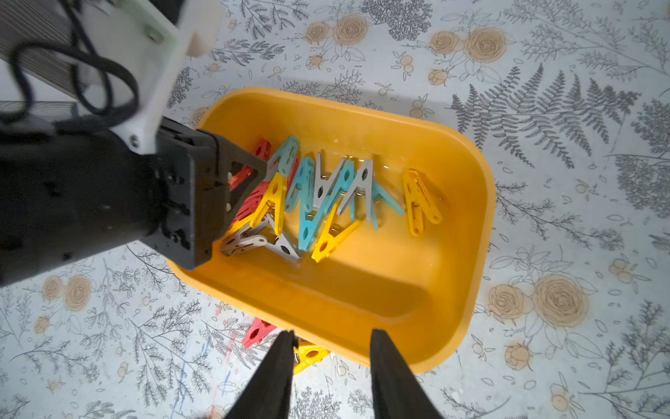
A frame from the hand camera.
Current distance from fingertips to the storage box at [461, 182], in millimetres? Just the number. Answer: 161
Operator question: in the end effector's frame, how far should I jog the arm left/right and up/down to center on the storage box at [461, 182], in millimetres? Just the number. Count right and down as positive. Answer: (105, -20)
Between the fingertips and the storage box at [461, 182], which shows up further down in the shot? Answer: the fingertips
